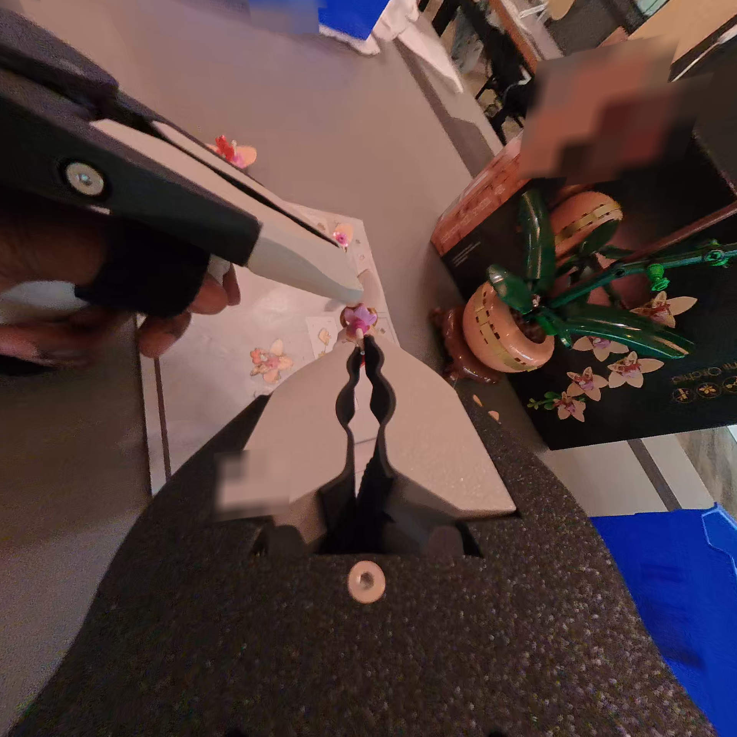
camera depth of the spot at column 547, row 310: 211 mm
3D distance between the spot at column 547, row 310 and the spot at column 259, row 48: 365 mm
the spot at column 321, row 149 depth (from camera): 298 mm
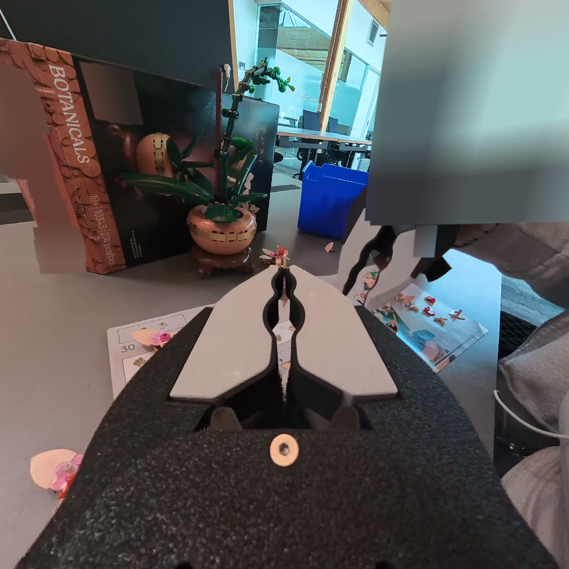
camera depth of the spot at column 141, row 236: 282 mm
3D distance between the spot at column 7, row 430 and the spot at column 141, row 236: 200 mm
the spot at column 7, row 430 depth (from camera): 141 mm
